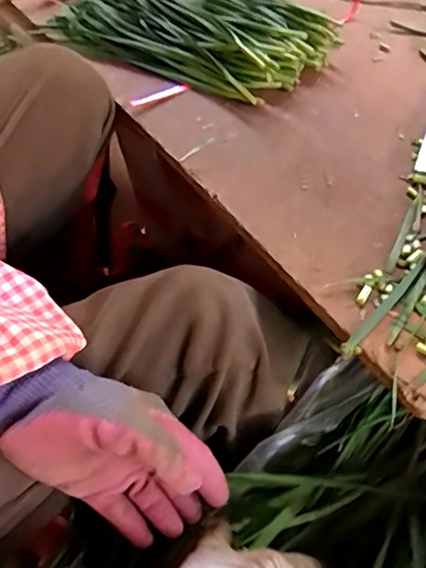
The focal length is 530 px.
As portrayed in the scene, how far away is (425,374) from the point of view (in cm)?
32.5

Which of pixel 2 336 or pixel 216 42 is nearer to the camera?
pixel 2 336

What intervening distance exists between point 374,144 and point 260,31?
0.604 ft

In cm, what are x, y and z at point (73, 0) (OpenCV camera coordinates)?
(-18.0, -36.6, 72.0)

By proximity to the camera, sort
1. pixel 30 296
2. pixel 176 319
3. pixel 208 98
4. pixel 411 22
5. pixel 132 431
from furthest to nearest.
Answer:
pixel 411 22 > pixel 208 98 > pixel 176 319 > pixel 30 296 > pixel 132 431

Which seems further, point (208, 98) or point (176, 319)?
point (208, 98)

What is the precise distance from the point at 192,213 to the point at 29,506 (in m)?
0.416

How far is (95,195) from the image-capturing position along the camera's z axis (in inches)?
28.76

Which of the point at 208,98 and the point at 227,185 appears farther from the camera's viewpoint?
the point at 208,98

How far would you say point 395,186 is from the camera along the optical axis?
0.441 meters

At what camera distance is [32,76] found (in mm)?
525

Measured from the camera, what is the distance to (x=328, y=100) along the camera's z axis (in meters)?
0.535

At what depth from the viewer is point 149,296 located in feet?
1.257

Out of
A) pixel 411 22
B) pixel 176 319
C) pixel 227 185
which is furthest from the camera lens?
pixel 411 22

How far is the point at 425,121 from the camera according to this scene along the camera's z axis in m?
0.487

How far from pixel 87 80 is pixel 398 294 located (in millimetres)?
373

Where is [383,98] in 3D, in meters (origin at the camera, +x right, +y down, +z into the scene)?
(0.168, -0.182, 0.531)

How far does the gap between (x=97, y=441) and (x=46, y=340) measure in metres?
0.064

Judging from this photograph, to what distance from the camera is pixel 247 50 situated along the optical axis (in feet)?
1.728

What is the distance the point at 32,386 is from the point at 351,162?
1.074 feet

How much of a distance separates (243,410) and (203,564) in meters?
0.113

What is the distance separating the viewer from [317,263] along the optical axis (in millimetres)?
390

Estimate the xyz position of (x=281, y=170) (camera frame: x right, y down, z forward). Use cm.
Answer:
(6.0, -9.9, 47.1)
